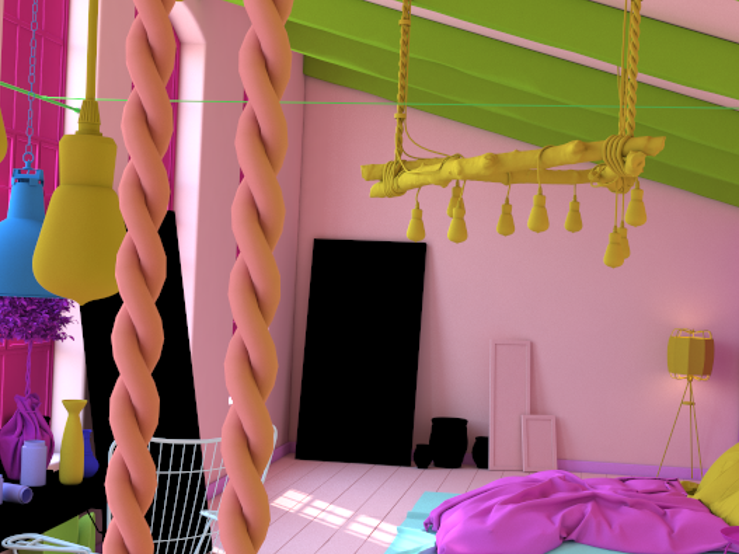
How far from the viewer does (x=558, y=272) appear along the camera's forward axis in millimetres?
12295

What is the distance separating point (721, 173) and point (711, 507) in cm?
312

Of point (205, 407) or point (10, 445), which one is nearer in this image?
point (10, 445)

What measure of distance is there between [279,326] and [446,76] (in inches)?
121

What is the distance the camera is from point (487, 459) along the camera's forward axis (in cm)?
1212

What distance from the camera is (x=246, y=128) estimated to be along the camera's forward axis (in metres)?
0.33

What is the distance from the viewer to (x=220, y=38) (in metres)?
9.77

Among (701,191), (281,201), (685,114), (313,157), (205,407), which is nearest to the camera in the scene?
(281,201)

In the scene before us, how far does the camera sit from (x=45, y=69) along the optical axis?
7190mm

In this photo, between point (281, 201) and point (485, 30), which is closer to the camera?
point (281, 201)

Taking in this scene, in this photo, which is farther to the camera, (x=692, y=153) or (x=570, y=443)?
(x=570, y=443)

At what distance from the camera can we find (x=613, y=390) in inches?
480

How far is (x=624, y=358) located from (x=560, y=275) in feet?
3.39

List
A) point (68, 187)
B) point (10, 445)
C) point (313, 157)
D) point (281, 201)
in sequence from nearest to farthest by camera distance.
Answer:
point (281, 201) < point (68, 187) < point (10, 445) < point (313, 157)

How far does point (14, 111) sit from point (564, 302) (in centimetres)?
678

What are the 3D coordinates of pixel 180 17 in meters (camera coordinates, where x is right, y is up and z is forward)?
(-1.37, 1.88, 9.12)

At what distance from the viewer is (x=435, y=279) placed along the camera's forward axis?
12.5m

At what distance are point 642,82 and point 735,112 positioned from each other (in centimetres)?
66

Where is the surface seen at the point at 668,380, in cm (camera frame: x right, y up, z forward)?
(294, -102, 1211)

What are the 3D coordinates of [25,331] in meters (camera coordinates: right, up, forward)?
(-1.57, -0.25, 5.76)

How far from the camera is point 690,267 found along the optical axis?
476 inches

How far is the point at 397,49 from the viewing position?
29.0ft

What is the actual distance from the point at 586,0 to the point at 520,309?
5.99 m
